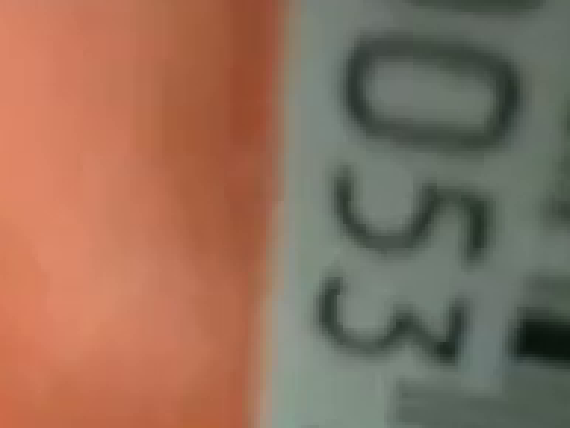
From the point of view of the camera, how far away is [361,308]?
0.156 feet

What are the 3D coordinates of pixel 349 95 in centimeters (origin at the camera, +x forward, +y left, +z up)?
(4.4, -0.3, 0.5)

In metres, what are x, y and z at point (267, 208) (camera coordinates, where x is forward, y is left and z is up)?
(0.047, 0.001, 0.000)

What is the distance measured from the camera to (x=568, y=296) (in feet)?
0.148

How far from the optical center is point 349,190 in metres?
0.046

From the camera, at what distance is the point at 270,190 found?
46 millimetres

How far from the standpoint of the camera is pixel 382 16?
0.141 ft

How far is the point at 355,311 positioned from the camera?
4.8cm

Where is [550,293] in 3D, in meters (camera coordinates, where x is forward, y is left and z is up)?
(0.045, -0.013, -0.004)

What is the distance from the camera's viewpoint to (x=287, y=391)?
0.050 m

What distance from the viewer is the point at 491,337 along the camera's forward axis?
4.7 centimetres

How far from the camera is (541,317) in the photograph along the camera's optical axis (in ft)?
0.150
